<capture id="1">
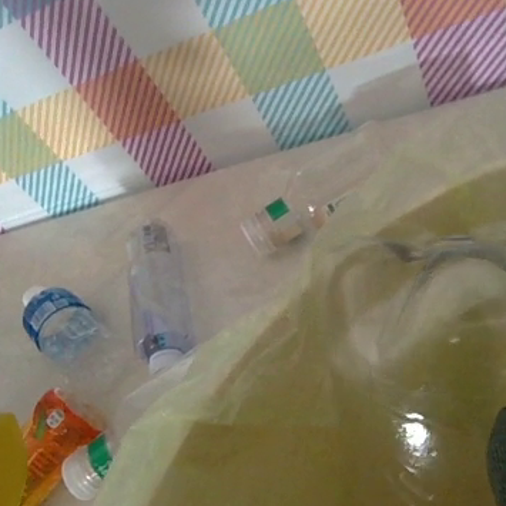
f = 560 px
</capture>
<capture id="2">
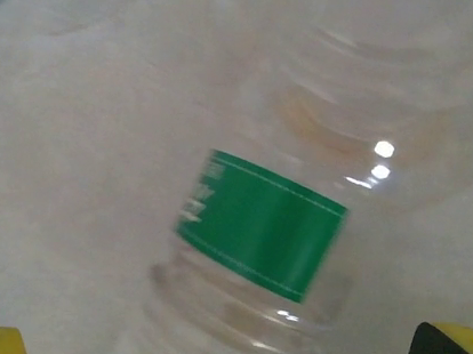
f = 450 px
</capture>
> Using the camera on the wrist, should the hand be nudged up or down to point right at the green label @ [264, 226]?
From the wrist cam's viewpoint, getting the tool on the green label @ [264, 226] means going up.
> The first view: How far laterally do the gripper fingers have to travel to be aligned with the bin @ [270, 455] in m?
I need to move sideways to line up with the bin @ [270, 455], and the move is 0.004 meters to the right.
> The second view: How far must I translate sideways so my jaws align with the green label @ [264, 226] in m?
Taken left-right from the claw, the green label @ [264, 226] is located 0.008 meters to the right.
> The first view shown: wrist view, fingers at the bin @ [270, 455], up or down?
Per the wrist feed, pointing the jaws at the bin @ [270, 455] needs a move down.
